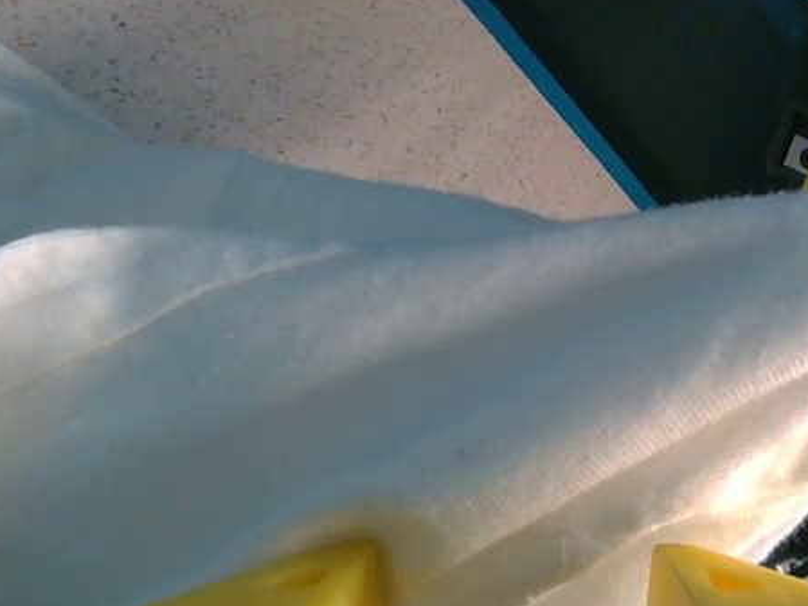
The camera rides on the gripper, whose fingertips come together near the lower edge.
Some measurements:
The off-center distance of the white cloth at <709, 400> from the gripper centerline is 2.2 centimetres to the right.
